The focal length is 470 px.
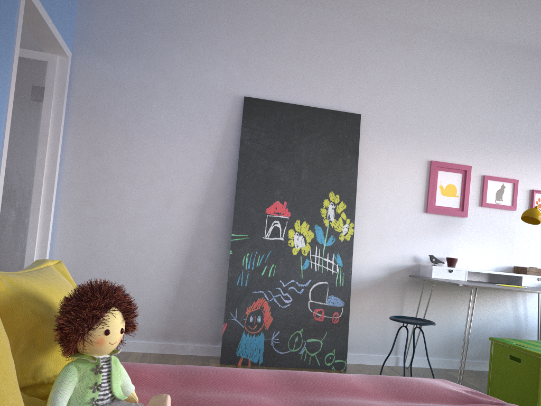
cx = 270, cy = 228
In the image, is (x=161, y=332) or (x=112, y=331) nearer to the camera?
(x=112, y=331)

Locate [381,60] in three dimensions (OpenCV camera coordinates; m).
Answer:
(0.91, -1.39, 3.86)

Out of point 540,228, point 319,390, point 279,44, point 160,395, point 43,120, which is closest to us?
point 160,395

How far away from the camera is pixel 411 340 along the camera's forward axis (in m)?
3.88

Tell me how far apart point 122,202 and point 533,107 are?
3586mm

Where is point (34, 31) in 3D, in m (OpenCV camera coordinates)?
(-1.48, -1.23, 2.94)

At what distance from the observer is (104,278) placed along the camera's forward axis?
3.44 m

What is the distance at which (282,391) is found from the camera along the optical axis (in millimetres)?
1399

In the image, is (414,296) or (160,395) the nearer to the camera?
(160,395)

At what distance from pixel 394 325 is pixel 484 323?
83cm

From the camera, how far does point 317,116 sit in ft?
12.2

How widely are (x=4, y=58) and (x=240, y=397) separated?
2.03 metres

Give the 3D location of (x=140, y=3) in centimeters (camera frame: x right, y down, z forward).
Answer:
(-98, -169, 352)

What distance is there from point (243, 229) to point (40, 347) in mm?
2505

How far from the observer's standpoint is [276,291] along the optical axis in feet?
11.5

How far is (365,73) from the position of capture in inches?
151

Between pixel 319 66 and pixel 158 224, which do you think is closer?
pixel 158 224

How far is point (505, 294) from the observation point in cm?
404

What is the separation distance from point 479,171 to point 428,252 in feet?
2.78

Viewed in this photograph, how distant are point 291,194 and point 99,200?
1.43 meters

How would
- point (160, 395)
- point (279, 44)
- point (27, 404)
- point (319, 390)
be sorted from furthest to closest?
point (279, 44), point (319, 390), point (160, 395), point (27, 404)

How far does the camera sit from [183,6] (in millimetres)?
3578

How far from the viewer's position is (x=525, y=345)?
2908 mm
